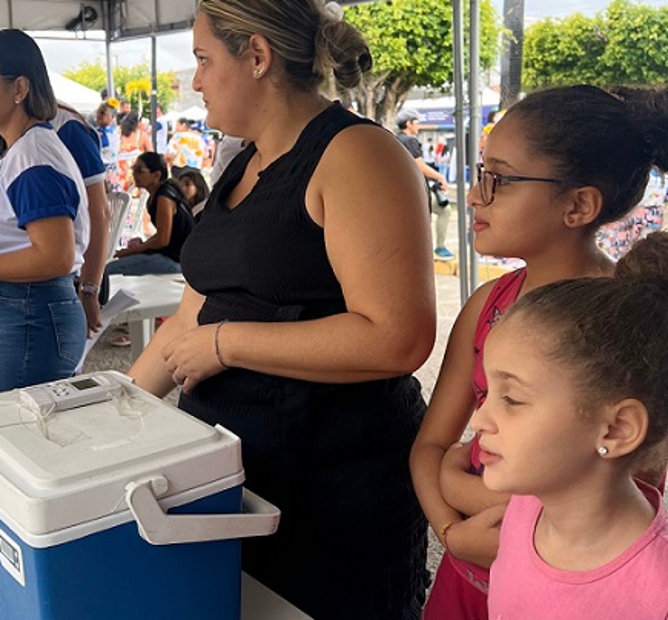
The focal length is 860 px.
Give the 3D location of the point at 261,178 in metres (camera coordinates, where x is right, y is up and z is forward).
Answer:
(-0.11, 0.20, 1.30)

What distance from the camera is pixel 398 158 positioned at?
1222 millimetres

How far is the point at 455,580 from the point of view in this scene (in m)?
1.36

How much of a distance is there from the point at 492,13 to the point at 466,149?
326 inches

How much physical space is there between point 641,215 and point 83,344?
4.51 metres

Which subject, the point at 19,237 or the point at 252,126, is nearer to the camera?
the point at 252,126

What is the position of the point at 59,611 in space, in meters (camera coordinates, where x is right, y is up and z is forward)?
(-0.24, -0.27, 0.77)

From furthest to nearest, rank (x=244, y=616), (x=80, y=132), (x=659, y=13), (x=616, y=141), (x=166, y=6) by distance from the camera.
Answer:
(x=659, y=13) → (x=166, y=6) → (x=80, y=132) → (x=616, y=141) → (x=244, y=616)

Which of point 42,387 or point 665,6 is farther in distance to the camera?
point 665,6

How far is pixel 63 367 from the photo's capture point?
2188mm

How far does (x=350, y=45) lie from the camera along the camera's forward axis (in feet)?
4.34

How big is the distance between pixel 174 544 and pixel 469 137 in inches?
182

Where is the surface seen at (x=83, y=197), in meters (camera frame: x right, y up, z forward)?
(-0.65, 0.29, 2.24)

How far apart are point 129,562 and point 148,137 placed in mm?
11398

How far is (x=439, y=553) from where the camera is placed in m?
2.99

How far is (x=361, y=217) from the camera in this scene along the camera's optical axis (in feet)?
3.83

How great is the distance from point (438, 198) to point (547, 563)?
29.4 ft

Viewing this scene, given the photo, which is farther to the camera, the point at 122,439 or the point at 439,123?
the point at 439,123

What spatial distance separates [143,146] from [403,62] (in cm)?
413

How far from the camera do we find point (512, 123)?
133cm

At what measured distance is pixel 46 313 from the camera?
2.13 meters

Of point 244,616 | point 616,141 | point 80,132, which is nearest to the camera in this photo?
point 244,616

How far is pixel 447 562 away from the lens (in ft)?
4.55
